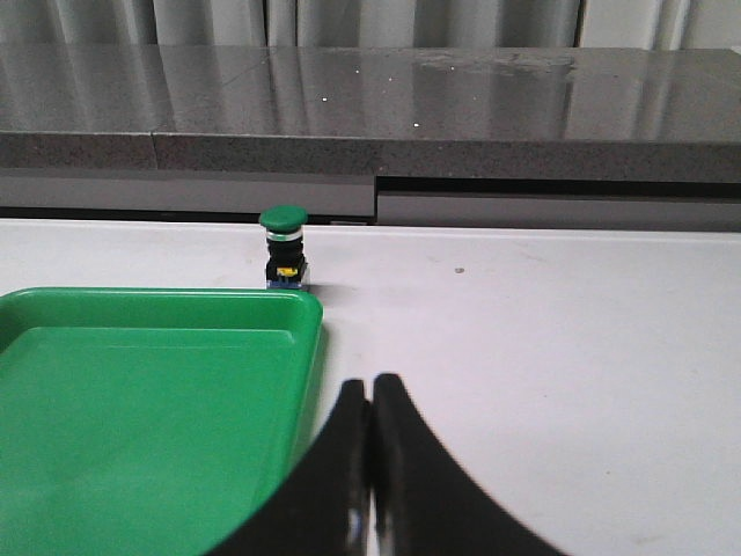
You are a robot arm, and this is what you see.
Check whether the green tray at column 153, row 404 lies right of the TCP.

no

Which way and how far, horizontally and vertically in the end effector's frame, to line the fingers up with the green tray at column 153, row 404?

It's 14.1 centimetres left and 14.4 centimetres down in the gripper's frame.

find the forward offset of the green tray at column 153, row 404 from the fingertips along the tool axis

Estimated 21.9 centimetres.

